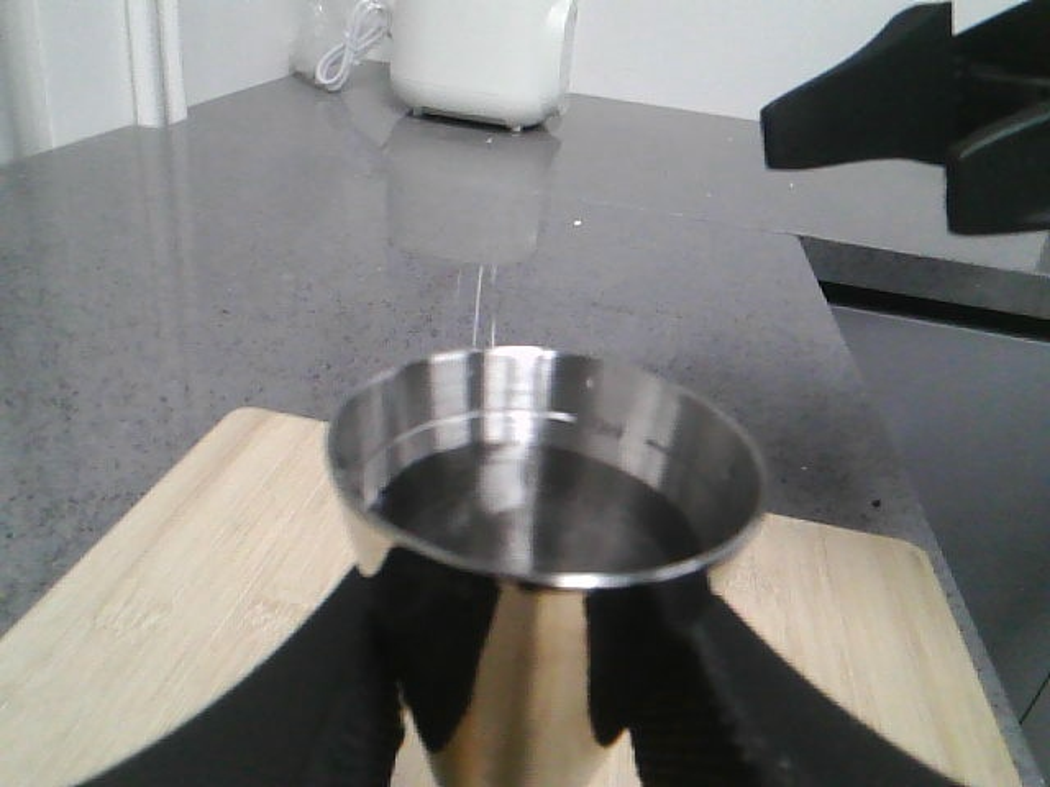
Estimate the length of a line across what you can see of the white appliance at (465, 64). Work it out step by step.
Actual span ≈ 20.4 cm
Edge pixels: (391, 64), (570, 64)
Span in pixels = 570 − 391 = 179 px
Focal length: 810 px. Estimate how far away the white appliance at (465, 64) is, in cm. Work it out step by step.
Depth = focal length × actual span / span in pixels = 810 × 20.4 / 179 = 92.3 cm
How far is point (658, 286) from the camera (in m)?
0.570
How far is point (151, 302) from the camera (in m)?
0.438
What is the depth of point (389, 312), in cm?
47.0
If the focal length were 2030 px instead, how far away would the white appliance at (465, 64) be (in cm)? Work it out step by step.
Depth = focal length × actual span / span in pixels = 2030 × 20.4 / 179 = 231.4 cm
